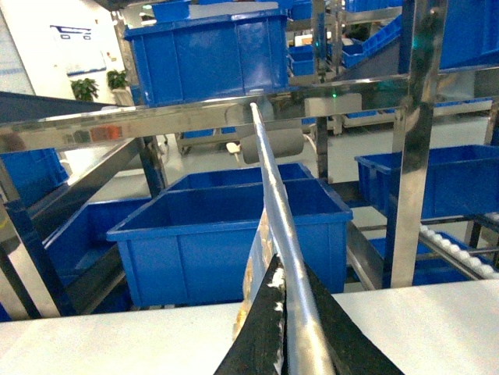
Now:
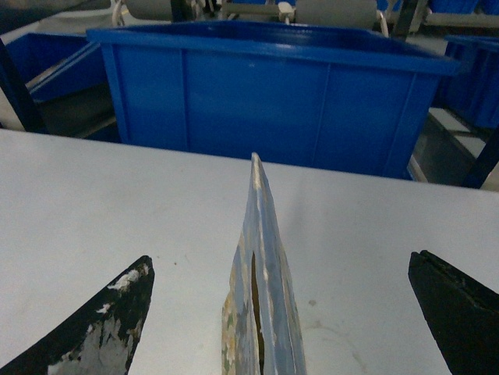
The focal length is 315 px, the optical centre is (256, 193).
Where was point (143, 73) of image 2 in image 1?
[149, 254]
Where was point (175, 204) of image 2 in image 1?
[192, 350]
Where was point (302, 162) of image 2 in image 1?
hidden
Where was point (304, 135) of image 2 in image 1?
hidden
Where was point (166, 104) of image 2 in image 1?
[167, 271]
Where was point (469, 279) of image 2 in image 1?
on the gripper
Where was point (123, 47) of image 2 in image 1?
[133, 240]
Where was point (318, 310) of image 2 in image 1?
out of view
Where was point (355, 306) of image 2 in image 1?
out of view
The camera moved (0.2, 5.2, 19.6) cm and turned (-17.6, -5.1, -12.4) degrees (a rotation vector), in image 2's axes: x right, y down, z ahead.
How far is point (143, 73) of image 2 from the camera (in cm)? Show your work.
Match in image 1: (149, 254)
Lens distortion: small
Without the rotation = (149, 254) rotated by (17.6, 5.1, 12.4) degrees = (180, 136)
Disparity in y = 136 - 73 = 63 px
Pixels from centre = 136 - 193 = -57 px
Depth = (focal length × move down - pixels from centre × move ahead) / disparity = (315 × 5.2 - (-57) × 19.6) / 63 = (1638 - (-1117.2)) / 63 = 2755.2 / 63 = 43.7 cm
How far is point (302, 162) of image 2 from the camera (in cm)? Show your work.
Match in image 1: hidden, so can't triangulate
Estimated depth ≈ 45.4 cm
